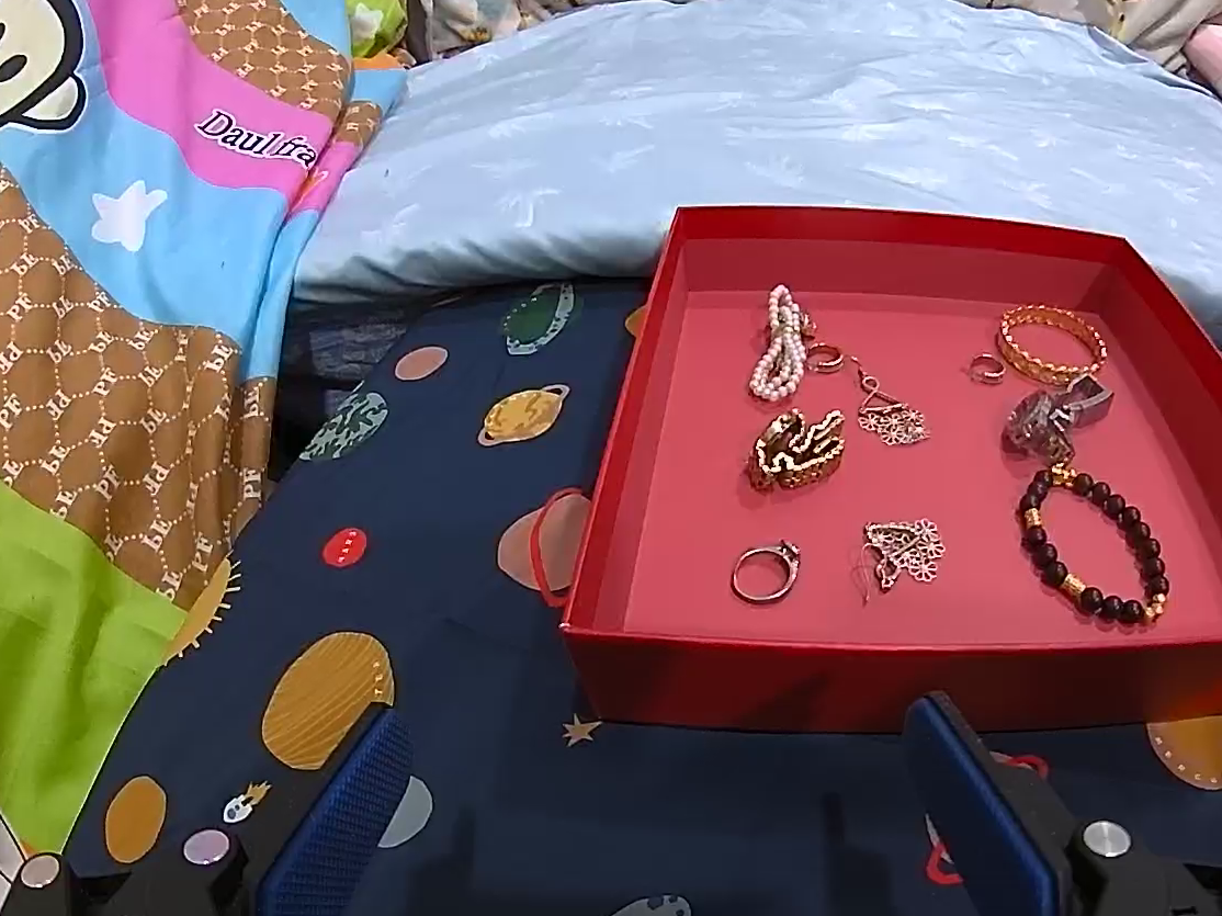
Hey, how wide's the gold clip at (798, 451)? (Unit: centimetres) About 3.3 cm across.
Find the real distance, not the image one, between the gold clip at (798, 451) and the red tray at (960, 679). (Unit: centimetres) I'd say 11.2 cm.
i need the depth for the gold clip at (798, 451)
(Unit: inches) Roughly 9.3 in.
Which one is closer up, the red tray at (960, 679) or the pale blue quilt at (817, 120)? Should be the red tray.
